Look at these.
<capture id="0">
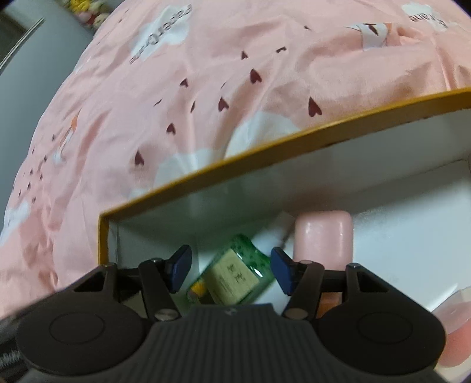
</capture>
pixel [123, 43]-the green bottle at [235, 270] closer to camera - The green bottle at [235, 270]
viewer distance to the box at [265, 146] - 8.6cm
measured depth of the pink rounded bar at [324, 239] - 13.2cm
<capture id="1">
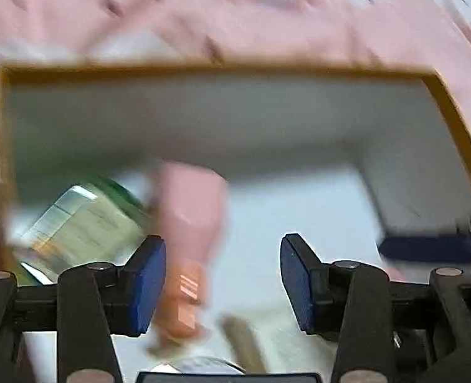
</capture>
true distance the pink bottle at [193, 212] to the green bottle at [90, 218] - 5.9cm
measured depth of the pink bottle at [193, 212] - 26.6cm
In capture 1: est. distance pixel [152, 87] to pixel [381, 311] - 17.3cm
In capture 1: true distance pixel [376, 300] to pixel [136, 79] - 16.4cm
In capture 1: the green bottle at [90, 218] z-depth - 25.1cm
